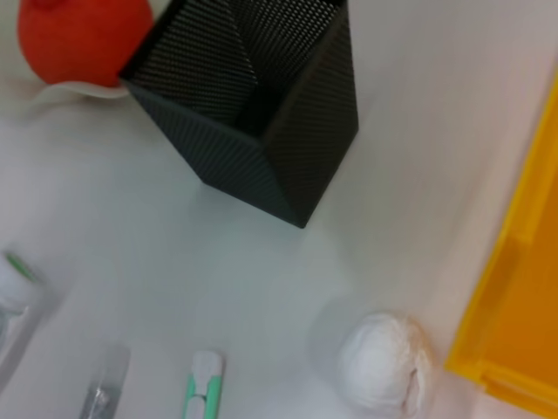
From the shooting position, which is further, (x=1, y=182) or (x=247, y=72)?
(x=1, y=182)

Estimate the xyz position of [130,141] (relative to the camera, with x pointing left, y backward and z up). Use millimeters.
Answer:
(100, -344, 45)

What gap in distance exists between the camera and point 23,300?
1.041ft

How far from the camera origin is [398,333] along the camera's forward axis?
269 mm

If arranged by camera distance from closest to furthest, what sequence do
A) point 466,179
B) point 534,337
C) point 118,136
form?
1. point 534,337
2. point 466,179
3. point 118,136

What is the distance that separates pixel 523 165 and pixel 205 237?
0.598 ft

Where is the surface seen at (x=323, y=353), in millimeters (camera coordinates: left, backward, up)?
(-20, -274, -74)

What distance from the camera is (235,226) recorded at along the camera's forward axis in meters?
0.309

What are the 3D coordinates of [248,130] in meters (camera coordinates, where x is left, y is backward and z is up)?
(0.022, -0.319, 0.049)

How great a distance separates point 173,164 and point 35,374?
144mm

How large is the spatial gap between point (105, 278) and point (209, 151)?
118 mm

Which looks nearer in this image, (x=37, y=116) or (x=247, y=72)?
(x=247, y=72)

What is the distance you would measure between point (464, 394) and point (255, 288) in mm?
118

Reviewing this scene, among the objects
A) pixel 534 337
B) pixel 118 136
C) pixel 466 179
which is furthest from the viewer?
pixel 118 136

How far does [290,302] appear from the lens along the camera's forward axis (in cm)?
28.6

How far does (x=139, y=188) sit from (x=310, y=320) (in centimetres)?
13.6

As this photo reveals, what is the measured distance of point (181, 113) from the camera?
218 mm

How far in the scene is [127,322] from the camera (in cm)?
30.0

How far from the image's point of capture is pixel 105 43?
1.039ft

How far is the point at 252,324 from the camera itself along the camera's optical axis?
0.939 feet

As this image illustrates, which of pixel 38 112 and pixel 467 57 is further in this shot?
pixel 38 112

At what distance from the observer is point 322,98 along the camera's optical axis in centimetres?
23.0

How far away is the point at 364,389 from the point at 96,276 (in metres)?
0.167
